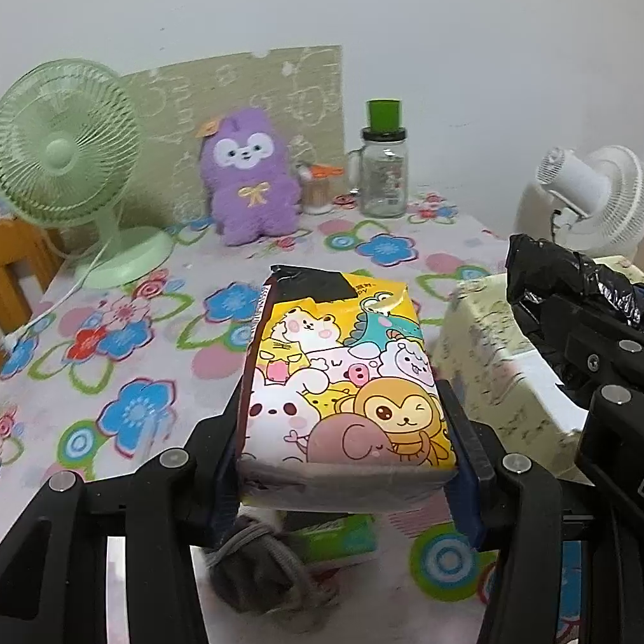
For a two-finger grasp, how wide is the yellow cartoon box at column 342, row 426 (inches)? Number only.
1.8
Estimate the distance that separates the fluffy purple plush toy at column 243, row 162 and the yellow cartoon box at column 342, row 426. Answer in inches. Number only.
21.0
